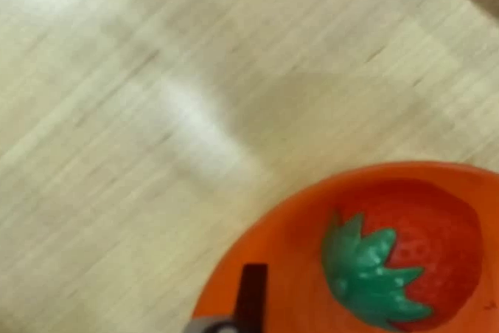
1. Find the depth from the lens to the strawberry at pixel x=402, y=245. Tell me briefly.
About 15.6 centimeters from the camera.
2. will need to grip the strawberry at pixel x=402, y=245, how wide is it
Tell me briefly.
I'd estimate 4.8 centimeters.
